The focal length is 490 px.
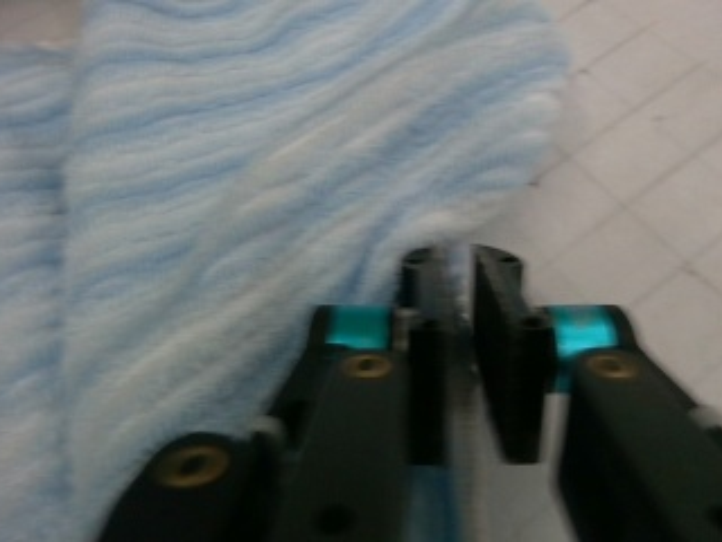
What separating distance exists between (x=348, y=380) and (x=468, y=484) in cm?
3.5

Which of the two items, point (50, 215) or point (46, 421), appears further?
point (50, 215)

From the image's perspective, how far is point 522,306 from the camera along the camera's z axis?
0.249ft

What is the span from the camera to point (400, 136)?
0.116 m

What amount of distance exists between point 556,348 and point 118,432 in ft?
0.262

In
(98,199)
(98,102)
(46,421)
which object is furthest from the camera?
(98,102)

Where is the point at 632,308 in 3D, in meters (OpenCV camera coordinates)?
(0.060, 0.008, 0.103)

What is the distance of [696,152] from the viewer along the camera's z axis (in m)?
0.115

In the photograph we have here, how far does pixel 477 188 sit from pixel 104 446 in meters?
0.088

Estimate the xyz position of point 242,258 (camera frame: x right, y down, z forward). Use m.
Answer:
(-0.024, -0.003, 0.106)

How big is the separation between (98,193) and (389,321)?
0.085 metres

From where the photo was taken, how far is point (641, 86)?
12.6cm

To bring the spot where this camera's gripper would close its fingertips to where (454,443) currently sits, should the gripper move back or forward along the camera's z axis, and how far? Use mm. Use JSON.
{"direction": "back", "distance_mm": 27}

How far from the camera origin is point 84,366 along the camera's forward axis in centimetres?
10.1

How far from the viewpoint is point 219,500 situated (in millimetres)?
52

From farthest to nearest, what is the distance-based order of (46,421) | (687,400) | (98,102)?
(98,102) → (46,421) → (687,400)

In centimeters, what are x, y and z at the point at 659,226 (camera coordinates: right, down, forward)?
(7.0, -1.0, 10.9)

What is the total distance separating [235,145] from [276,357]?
0.059 meters

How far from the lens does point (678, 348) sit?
0.097 m

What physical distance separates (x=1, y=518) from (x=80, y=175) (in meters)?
0.077

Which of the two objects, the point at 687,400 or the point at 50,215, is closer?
the point at 687,400

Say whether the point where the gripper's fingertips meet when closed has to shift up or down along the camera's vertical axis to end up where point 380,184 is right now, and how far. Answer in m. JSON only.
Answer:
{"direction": "up", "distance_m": 0.026}

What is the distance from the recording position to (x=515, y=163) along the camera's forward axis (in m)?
0.105

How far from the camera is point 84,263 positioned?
0.374 feet

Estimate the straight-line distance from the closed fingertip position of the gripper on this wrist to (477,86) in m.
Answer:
0.053

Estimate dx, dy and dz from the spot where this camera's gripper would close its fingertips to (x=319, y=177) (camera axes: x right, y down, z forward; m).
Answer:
(-0.028, -0.028, 0.002)

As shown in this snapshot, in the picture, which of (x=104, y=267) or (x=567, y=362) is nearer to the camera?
(x=567, y=362)
